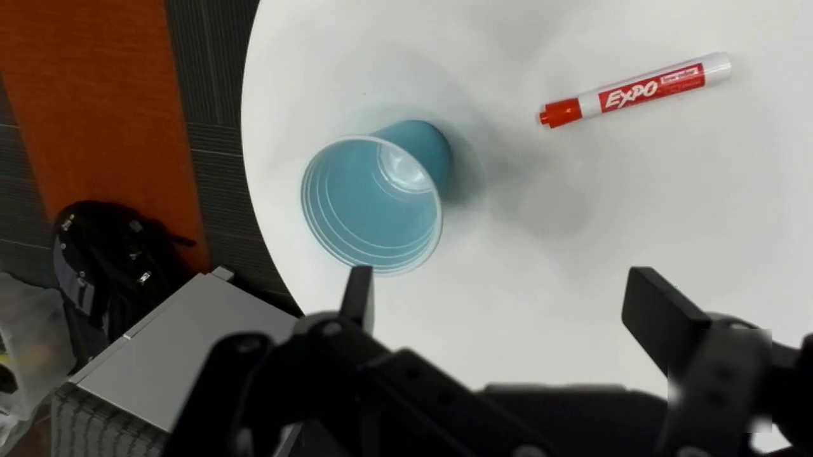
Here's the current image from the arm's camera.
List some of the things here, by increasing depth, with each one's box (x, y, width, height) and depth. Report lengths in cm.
red Expo marker: [539, 52, 192, 76], 30.0 cm
blue plastic cup: [301, 120, 150, 155], 36.4 cm
black backpack: [53, 201, 141, 141], 125.4 cm
clear plastic bin: [0, 272, 76, 148], 153.9 cm

